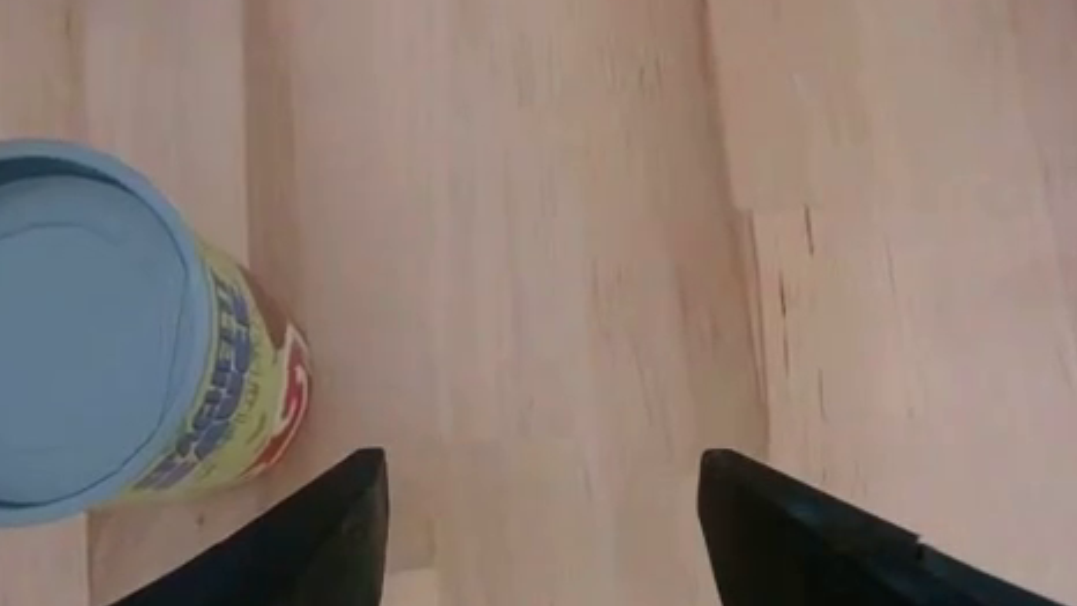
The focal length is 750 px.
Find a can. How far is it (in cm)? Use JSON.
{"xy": [65, 357], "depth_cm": 12.7}
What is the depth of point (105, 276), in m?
0.127
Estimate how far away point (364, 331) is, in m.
0.207
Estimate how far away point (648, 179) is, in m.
0.215
